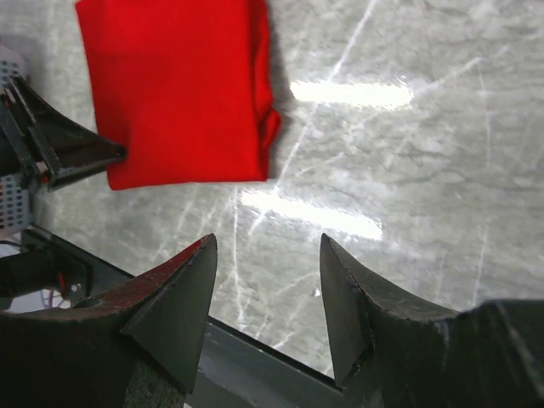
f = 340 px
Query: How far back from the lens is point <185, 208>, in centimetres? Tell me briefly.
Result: Maybe 36.0 centimeters.
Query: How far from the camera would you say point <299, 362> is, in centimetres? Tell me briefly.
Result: 30.7 centimeters from the camera.
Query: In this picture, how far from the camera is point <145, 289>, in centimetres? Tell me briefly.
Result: The depth is 8.7 centimeters.
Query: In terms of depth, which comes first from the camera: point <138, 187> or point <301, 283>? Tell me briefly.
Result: It looks like point <301, 283> is nearer.
